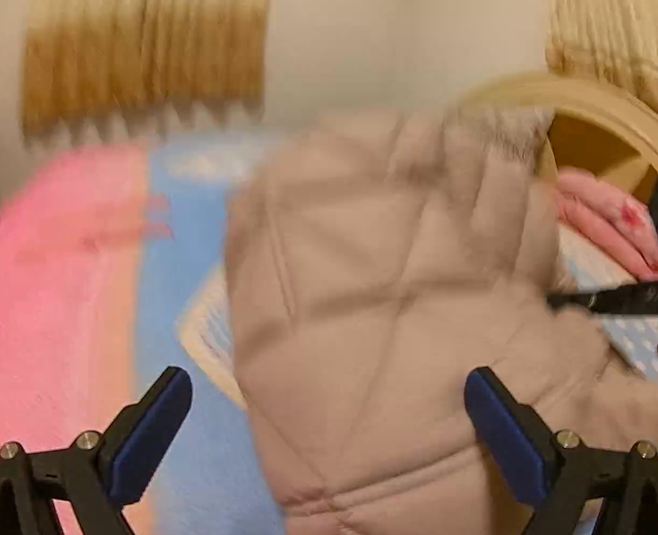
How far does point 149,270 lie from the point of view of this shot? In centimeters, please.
30.4 centimeters.

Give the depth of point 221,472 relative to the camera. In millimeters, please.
157 millimeters.

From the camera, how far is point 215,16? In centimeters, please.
126.3 centimeters.

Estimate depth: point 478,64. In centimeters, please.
141.8 centimeters.

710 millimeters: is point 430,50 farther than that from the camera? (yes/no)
Yes.

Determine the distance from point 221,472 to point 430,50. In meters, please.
2.274 meters.

